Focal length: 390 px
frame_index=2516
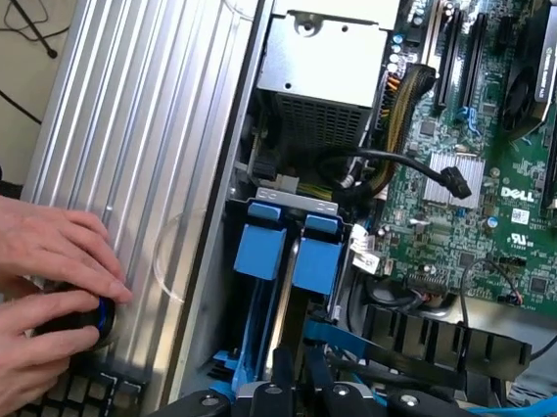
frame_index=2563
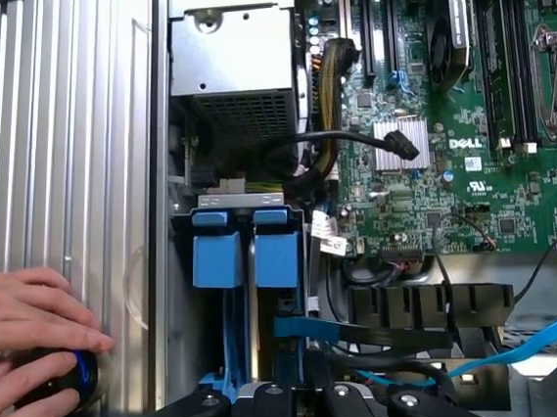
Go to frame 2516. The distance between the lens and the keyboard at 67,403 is 335 millimetres.
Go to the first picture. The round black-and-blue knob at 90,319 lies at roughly 324 millimetres from the camera.
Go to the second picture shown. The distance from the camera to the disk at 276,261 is 194 millimetres.
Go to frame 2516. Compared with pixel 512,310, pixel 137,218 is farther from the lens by 58 millimetres.
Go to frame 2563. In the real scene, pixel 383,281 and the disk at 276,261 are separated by 147 millimetres, point to point.
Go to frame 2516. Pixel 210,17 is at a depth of 410 millimetres.
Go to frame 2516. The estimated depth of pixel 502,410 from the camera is 201 millimetres.
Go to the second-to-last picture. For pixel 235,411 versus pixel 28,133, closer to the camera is pixel 235,411.
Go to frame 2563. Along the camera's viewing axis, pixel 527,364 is 233 millimetres out.
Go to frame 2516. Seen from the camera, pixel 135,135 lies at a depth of 401 millimetres.
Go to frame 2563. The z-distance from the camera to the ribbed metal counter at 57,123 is 391 millimetres.
